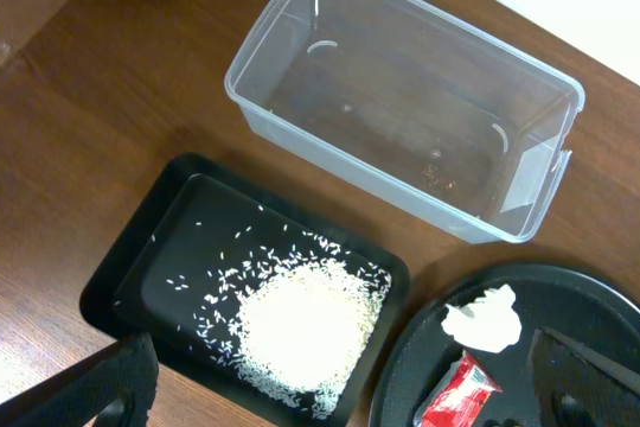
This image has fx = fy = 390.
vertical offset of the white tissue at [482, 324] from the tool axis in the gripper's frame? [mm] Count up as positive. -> -192
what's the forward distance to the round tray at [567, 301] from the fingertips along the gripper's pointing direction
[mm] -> 275
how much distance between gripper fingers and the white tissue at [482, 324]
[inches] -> 12.7
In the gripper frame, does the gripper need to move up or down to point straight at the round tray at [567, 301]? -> down
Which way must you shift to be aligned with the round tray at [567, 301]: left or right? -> right
